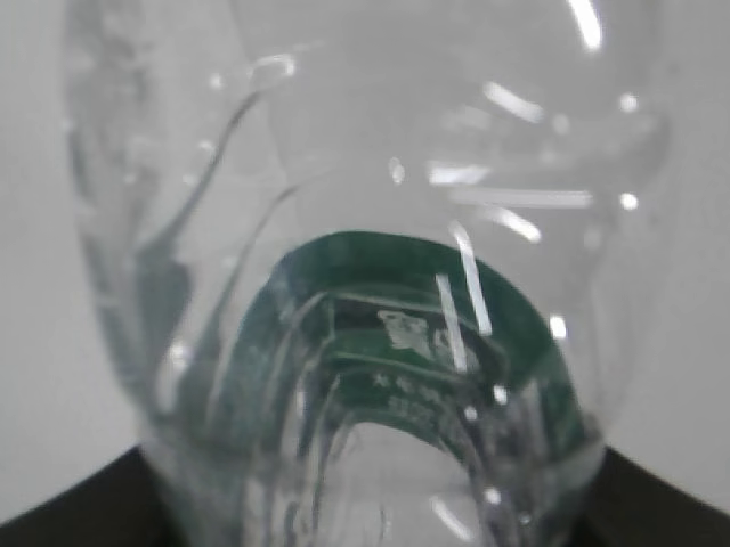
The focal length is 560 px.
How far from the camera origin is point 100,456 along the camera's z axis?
13.16 inches

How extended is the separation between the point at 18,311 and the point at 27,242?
0.129 feet

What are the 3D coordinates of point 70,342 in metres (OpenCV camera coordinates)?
(-0.173, 0.052, 0.327)

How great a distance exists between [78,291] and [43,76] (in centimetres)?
13.0

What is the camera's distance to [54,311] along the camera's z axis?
1.044 ft

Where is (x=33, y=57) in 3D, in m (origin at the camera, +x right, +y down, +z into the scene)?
(-0.196, -0.115, 0.331)

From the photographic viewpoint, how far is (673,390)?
0.986 feet

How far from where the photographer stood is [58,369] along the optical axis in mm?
315

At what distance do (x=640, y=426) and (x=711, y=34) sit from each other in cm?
22.3

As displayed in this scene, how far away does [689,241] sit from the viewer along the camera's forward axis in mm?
315

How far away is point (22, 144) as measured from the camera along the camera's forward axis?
313 millimetres

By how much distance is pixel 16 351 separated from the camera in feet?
0.937

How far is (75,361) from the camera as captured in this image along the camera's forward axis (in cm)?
32.9

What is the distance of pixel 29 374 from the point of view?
0.957 feet

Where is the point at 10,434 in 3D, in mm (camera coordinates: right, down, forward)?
(-172, 88, 272)
